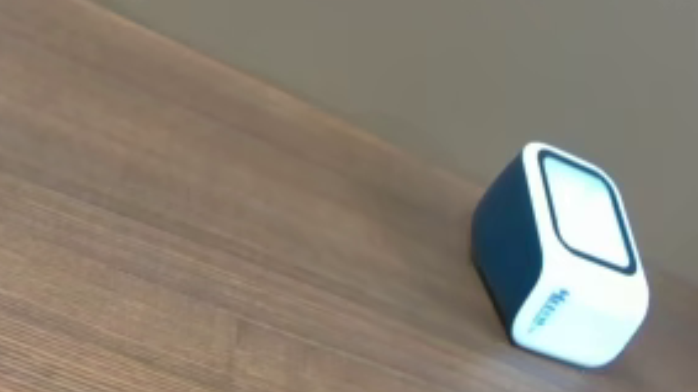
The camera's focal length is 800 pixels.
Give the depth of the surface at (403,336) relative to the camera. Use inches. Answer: ~18in
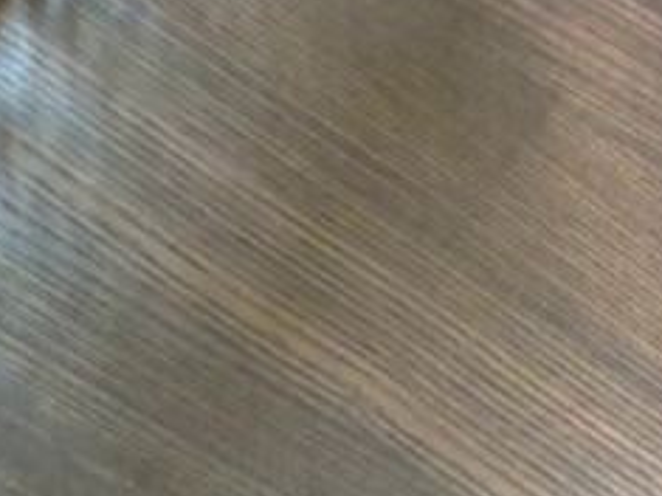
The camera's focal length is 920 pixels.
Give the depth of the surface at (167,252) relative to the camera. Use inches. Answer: ~9in
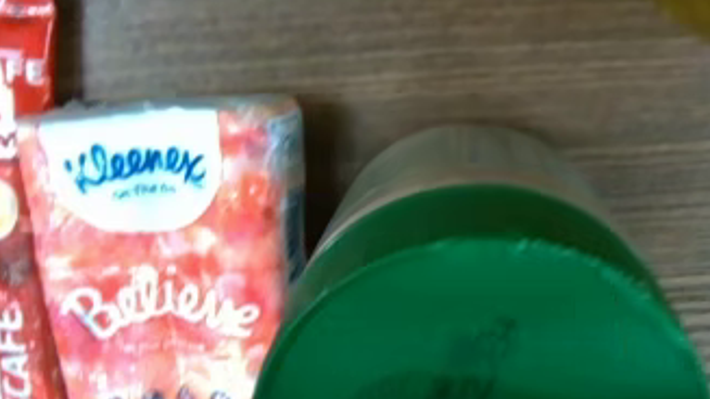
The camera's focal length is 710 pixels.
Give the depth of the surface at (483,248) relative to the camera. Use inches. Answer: ~3in
